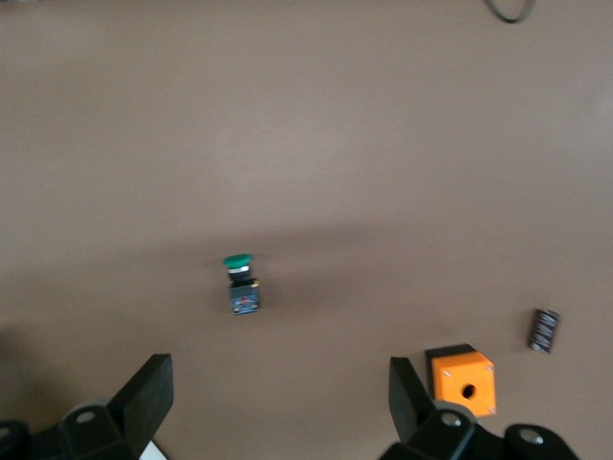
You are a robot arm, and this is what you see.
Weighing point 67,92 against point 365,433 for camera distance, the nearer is point 67,92.
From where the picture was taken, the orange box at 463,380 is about 20.0 in away.
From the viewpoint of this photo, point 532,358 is 22.8 in away.
